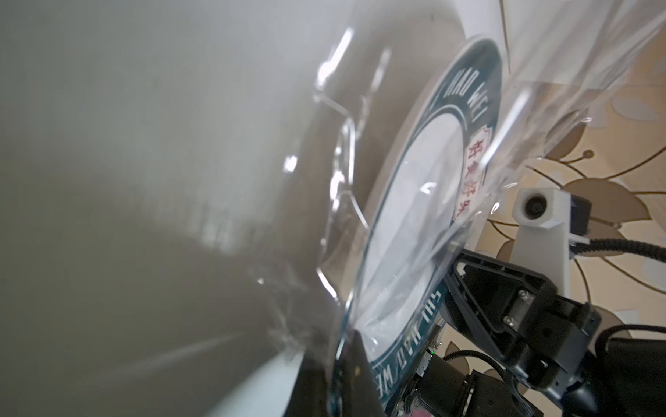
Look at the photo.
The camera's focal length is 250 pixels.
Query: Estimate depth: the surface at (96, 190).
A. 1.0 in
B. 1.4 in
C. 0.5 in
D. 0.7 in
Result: B
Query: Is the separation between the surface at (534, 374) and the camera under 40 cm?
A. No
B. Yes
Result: B
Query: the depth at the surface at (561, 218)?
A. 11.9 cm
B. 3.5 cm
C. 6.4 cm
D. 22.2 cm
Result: D
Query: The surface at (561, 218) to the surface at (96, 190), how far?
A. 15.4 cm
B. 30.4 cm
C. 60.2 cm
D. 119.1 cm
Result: B
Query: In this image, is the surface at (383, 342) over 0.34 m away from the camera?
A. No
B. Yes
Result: A
